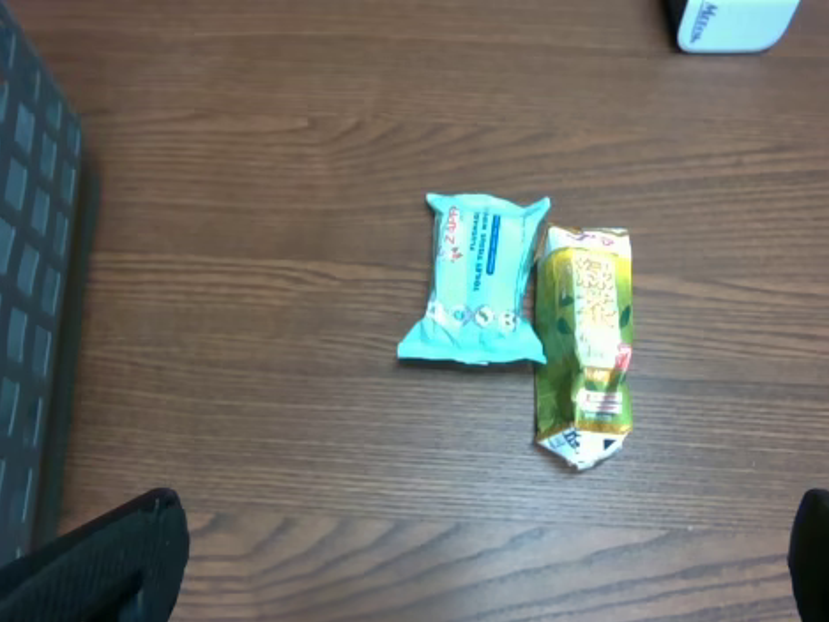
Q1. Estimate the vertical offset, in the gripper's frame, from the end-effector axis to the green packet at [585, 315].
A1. down: 6.7 cm

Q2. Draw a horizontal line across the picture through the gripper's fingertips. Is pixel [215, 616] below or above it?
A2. below

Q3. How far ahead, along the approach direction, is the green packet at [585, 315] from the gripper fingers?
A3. 21.9 cm

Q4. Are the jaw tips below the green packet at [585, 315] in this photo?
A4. yes

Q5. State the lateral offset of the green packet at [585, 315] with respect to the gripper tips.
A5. right: 5.9 cm

